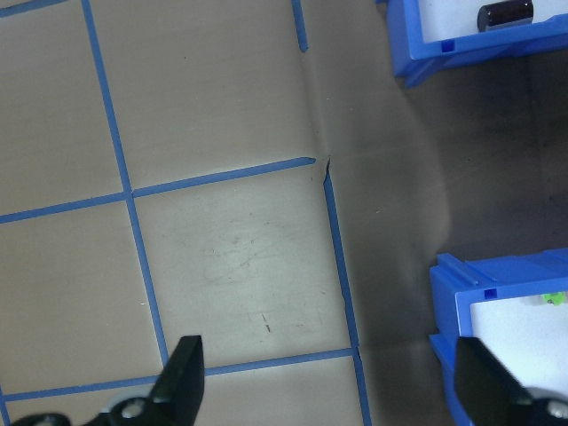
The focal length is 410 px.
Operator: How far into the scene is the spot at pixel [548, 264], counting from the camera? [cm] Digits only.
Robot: 40.0
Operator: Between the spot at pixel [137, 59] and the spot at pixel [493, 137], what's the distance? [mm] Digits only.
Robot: 416
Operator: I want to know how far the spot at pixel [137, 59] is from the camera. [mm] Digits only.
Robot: 479
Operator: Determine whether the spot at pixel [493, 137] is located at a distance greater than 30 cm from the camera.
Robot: yes
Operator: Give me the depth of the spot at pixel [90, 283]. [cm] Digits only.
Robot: 51.4
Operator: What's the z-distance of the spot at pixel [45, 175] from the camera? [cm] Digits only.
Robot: 50.4
